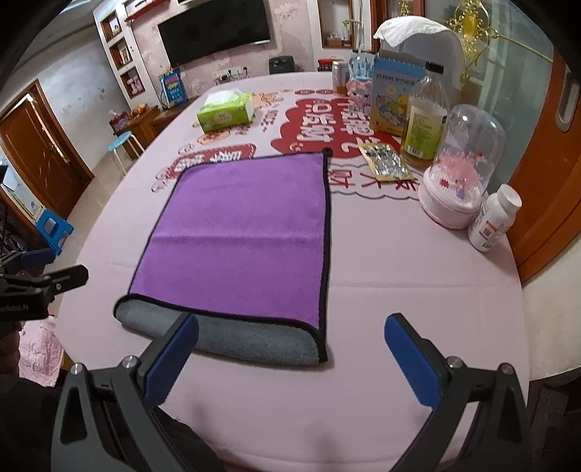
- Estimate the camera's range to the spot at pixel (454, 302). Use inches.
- Approximately 8.7in
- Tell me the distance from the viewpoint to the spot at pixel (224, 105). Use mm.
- Approximately 457mm
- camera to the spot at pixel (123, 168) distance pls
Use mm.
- Approximately 1661mm
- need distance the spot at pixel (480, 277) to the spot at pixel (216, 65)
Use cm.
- Approximately 259.7cm
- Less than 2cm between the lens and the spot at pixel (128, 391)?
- No
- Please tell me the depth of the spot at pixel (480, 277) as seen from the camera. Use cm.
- Approximately 22.9cm
